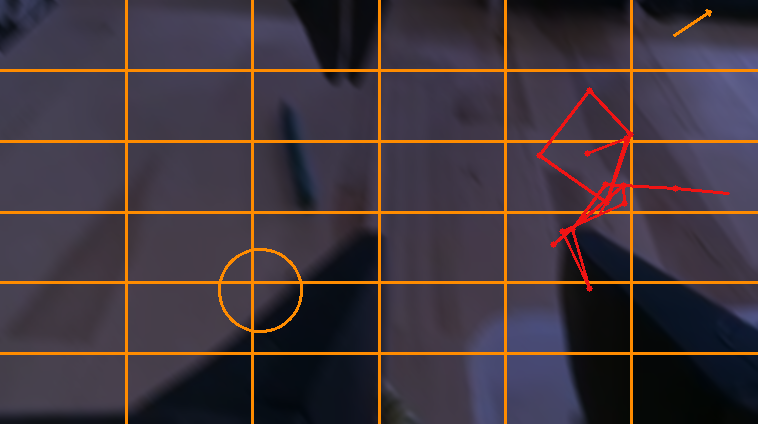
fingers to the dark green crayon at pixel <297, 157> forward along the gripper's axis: 9 inches.
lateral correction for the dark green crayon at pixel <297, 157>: Left.
